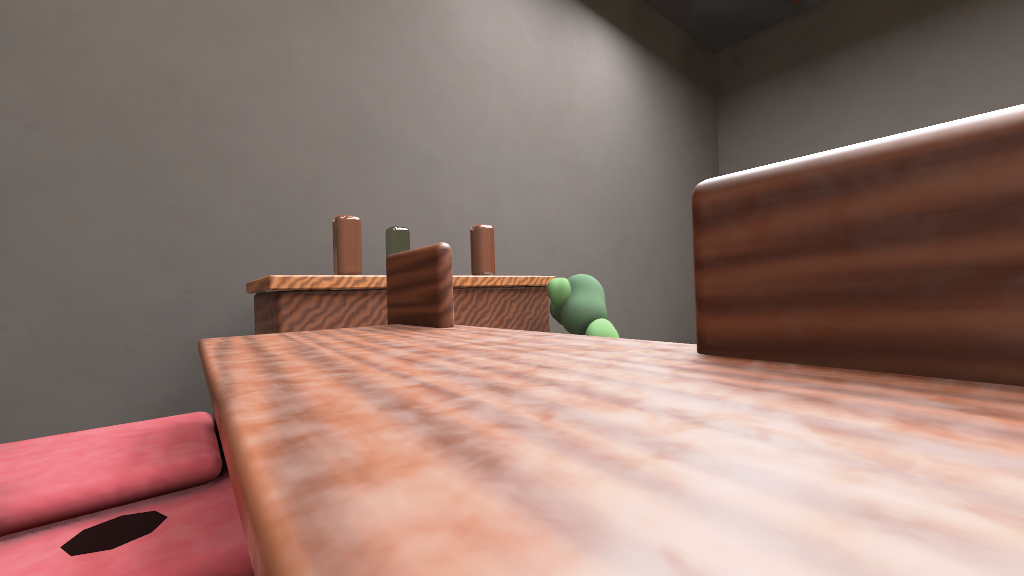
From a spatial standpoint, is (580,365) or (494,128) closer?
(580,365)

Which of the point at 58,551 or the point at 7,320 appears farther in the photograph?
the point at 7,320

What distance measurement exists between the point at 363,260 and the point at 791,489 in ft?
9.661

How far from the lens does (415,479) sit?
20.0 centimetres

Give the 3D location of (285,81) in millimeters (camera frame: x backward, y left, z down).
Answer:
(-2588, 1447, -1319)

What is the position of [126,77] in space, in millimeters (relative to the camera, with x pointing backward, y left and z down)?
(-2121, 2018, -1102)

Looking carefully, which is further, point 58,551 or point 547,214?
point 547,214

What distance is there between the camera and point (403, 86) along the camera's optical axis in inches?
121.77

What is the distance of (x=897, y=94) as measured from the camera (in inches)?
188.35

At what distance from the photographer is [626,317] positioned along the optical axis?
4.772 meters

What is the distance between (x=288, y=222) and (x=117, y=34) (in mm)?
1194

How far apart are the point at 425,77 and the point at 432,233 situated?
48.74 inches

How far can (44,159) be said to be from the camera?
1933mm

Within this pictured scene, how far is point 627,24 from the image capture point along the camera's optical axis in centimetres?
495.6

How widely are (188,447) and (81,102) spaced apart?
89.84 inches

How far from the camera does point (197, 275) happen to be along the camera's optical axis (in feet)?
7.485

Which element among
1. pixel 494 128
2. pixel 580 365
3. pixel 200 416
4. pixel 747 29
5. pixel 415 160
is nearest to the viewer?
pixel 580 365

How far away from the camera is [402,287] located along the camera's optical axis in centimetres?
129.9

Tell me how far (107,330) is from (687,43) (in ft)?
23.176

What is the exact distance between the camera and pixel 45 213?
193.0cm

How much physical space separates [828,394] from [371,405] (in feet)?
1.235

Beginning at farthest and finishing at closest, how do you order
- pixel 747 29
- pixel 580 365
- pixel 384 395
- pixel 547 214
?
pixel 747 29, pixel 547 214, pixel 580 365, pixel 384 395

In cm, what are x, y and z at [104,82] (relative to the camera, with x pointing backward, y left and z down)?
(-206.9, 208.0, -104.9)
